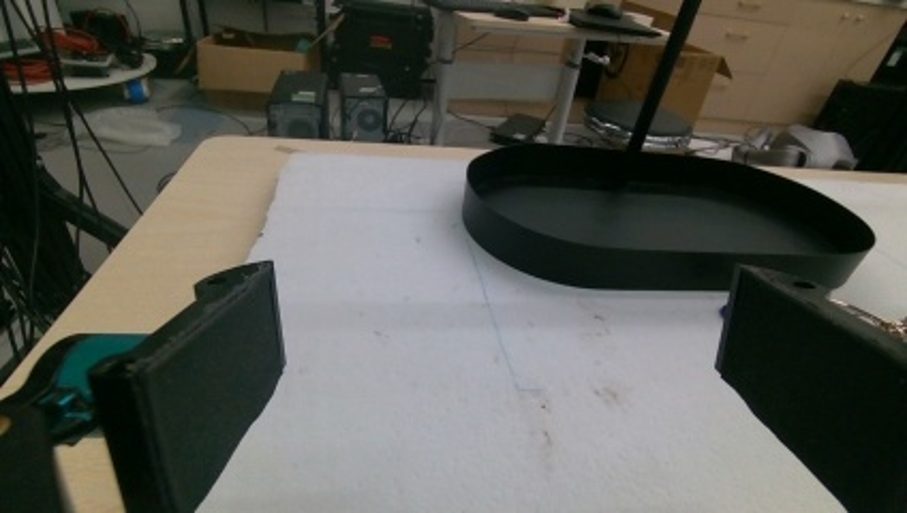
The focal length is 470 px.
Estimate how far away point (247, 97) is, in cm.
238.1
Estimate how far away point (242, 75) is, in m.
2.263
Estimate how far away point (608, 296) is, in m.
0.278
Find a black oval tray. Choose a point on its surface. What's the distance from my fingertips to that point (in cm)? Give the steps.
Where the fingertips would meet: at (493, 287), depth ≈ 11.4 cm
Black oval tray: at (664, 219), depth ≈ 37.0 cm
Ahead = object depth - fingertip depth = 37.0 - 11.4 = 25.6 cm
Right of the fingertips ≈ 15.8 cm
Down from the fingertips ≈ -3.7 cm
Total distance = √(ahead² + right² + down²) = √(25.6² + 15.8² + (-3.7)²) = 30.3 cm
